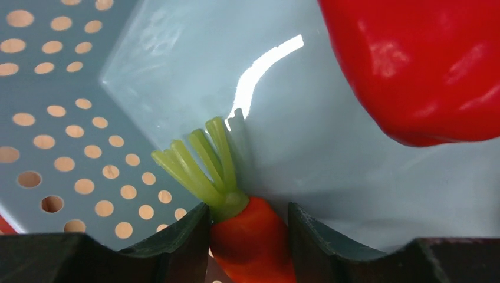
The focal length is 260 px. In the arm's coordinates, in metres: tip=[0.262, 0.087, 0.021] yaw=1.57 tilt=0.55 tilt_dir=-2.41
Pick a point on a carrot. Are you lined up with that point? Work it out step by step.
Carrot: pixel (249, 231)
Going straight down, the gripper lands at: (250, 207)
Error right in the image ≈ 0.008 m
Error up in the image ≈ 0.002 m
Image right, in the arm's axes = (cos(yaw), sin(yaw)) = (cos(1.57), sin(1.57)) = (0.001, 1.000)
Image up, in the arm's axes = (-sin(yaw), cos(yaw)) = (-1.000, 0.001)
Move = error right · image right + error up · image up = 0.008 · (0.001, 1.000) + 0.002 · (-1.000, 0.001) = (-0.002, 0.008) m
Goal = tip + move = (0.262, 0.087) + (-0.002, 0.008) = (0.260, 0.095) m
Distance to move = √((-0.002)² + 0.008²) = 0.008 m
Lined up (within 0.02 m)? 0.008 < 0.02, so yes
